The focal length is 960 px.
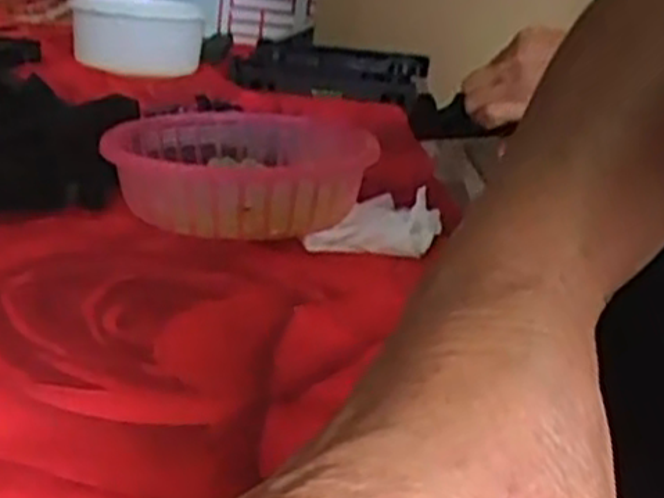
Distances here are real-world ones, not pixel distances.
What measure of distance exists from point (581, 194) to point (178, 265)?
306mm

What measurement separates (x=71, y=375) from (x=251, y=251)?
185mm

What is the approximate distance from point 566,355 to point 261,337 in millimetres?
254

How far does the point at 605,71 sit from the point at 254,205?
28.2 centimetres

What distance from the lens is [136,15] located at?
1027mm

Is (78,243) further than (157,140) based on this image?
No

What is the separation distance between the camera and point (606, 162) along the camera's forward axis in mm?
265

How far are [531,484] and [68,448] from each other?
20.2 cm

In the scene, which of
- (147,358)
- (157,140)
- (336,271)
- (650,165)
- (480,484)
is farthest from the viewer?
(157,140)

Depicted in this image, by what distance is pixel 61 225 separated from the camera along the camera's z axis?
1.809ft

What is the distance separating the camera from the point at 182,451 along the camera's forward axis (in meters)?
0.338

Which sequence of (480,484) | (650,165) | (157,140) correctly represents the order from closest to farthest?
(480,484) → (650,165) → (157,140)

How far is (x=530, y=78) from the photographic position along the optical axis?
72.5cm

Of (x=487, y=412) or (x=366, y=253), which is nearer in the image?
(x=487, y=412)

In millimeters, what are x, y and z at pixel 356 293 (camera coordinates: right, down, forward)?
(13, 23, 498)

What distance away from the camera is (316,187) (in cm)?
56.8

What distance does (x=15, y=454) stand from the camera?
32.6cm

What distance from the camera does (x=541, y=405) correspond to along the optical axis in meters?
0.189

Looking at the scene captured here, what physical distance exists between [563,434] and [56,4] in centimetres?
135.1

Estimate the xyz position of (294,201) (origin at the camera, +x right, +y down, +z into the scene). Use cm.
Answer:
(-2.2, -2.7, 55.9)

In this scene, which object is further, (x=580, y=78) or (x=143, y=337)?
(x=143, y=337)

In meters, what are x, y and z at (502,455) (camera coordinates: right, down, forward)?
(0.032, 0.039, 0.183)

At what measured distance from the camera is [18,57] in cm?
100.0
